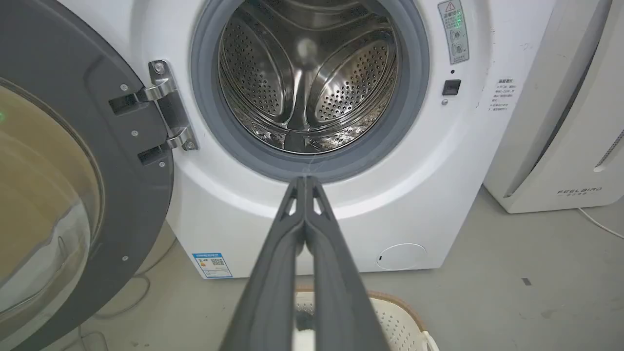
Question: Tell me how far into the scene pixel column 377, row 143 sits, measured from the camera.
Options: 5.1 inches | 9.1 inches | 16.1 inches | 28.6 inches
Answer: 16.1 inches

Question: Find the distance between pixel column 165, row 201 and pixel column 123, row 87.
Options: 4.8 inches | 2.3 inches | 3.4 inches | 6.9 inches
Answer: 6.9 inches

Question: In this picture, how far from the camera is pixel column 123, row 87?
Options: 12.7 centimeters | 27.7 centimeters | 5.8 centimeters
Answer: 27.7 centimeters

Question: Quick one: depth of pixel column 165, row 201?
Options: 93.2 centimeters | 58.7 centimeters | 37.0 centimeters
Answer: 37.0 centimeters

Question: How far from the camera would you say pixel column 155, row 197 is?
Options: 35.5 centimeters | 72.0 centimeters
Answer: 35.5 centimeters

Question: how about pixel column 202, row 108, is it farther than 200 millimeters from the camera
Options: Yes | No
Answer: Yes

